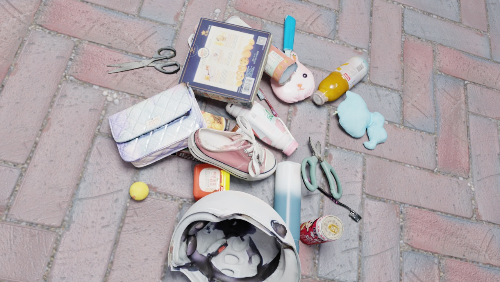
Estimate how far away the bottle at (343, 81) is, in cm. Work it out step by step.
Edges: (313, 102), (365, 60)
True span across the view: about 18.3 cm
Apparent span = sqrt((365 - 313)^2 + (102 - 60)^2) = 67 px
Focal length: about 360 px
Distance from the camera = focal length * true span / apparent span = 360 * 18.3 / 67 = 98.3 cm
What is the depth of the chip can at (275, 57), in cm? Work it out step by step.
Edges: (225, 21), (291, 76)
True span across the view: about 22.1 cm
Apparent span = sqrt((291 - 225)^2 + (76 - 21)^2) = 86 px
Distance from the camera = focal length * true span / apparent span = 360 * 22.1 / 86 = 92.5 cm
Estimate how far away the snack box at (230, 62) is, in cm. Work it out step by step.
Edges: (235, 24), (214, 99)
True span across the view: about 18.4 cm
Apparent span = sqrt((235 - 214)^2 + (99 - 24)^2) = 78 px
Distance from the camera = focal length * true span / apparent span = 360 * 18.4 / 78 = 84.9 cm
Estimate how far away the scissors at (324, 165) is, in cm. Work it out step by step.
Edges: (309, 138), (341, 197)
True span across the view: about 16.6 cm
Apparent span = sqrt((341 - 309)^2 + (197 - 138)^2) = 67 px
Distance from the camera = focal length * true span / apparent span = 360 * 16.6 / 67 = 89.2 cm
